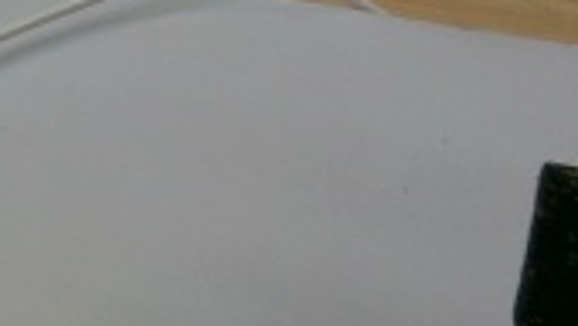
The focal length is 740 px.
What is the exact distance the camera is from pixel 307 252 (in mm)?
287

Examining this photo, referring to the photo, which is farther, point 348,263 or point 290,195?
point 290,195

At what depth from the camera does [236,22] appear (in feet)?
1.394

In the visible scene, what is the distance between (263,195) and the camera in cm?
31.1

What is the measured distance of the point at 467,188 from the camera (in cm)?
32.0

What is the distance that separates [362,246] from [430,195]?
0.138ft

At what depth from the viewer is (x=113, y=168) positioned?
0.322 metres

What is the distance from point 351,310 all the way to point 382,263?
0.027 meters

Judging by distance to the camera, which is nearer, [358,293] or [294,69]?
[358,293]

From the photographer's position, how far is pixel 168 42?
0.407m

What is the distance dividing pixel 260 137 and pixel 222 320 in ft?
0.349

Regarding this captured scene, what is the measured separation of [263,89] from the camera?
1.223 feet

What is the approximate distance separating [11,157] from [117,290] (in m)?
0.099

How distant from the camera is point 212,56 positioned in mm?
397

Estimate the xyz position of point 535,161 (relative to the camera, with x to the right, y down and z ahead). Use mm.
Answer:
(99, -1, 335)

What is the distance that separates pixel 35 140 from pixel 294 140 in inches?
4.73

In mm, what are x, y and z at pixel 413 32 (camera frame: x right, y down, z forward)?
(63, -70, 417)

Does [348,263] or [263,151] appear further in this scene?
[263,151]

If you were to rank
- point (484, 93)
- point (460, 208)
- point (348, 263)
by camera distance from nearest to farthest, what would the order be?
point (348, 263)
point (460, 208)
point (484, 93)

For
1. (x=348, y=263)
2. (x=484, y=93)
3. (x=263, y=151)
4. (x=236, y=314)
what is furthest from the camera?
(x=484, y=93)

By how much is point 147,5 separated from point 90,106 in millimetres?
107

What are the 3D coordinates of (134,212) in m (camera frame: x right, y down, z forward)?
(-0.064, 0.020, 0.300)

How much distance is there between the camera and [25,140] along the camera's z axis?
0.334 metres
